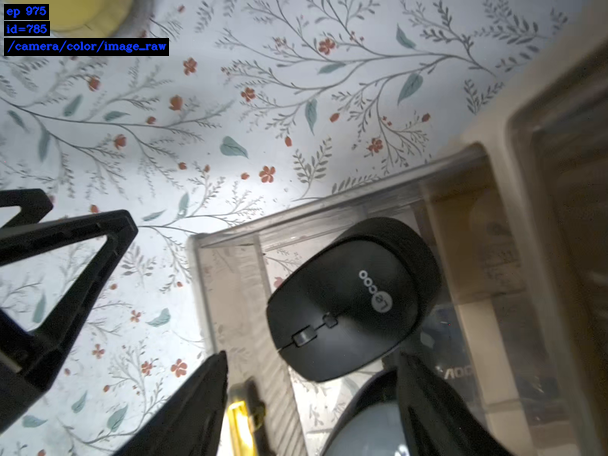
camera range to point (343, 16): 0.248 m.
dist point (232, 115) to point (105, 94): 0.153 m.
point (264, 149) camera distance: 0.256 m.
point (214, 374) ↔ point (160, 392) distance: 0.240 m.
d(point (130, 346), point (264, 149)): 0.232 m.
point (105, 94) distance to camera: 0.292 m.
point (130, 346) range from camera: 0.271 m.
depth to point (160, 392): 0.264 m.
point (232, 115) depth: 0.264 m.
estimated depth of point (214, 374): 0.083 m.
